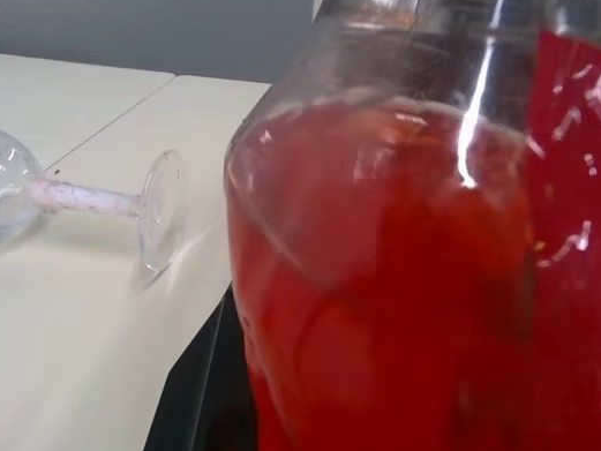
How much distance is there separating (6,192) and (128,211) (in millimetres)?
65

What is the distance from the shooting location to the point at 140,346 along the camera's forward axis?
225 millimetres

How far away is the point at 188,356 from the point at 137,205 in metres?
0.176

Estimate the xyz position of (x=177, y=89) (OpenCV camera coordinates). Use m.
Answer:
(-0.149, -0.164, 0.550)

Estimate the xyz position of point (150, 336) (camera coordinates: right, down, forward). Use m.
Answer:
(-0.077, 0.057, 0.231)

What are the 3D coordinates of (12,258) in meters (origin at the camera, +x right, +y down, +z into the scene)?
(-0.173, 0.020, 0.270)

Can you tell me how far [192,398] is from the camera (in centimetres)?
6.1

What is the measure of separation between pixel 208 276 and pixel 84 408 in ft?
0.324

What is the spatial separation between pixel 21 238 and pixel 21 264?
0.025 metres

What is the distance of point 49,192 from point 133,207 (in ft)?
0.136

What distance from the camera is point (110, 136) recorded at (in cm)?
41.6

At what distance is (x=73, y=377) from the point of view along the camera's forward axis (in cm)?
20.8

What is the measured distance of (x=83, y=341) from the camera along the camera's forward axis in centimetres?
22.5

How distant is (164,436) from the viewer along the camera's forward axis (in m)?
0.059

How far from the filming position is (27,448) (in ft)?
0.585

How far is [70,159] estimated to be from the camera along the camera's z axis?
0.375m

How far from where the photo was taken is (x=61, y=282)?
0.846ft
